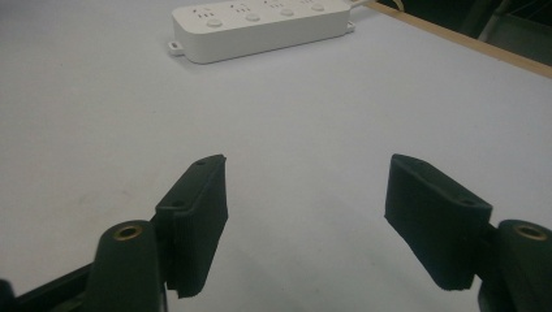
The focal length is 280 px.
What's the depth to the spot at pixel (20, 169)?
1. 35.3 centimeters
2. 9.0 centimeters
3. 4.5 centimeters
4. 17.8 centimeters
4
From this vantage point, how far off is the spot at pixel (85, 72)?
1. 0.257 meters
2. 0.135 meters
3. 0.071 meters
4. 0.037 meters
1
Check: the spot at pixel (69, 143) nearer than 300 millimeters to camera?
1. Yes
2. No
1
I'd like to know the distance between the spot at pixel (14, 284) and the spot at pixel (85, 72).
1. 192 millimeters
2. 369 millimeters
1
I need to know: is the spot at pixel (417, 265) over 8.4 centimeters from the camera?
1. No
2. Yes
2
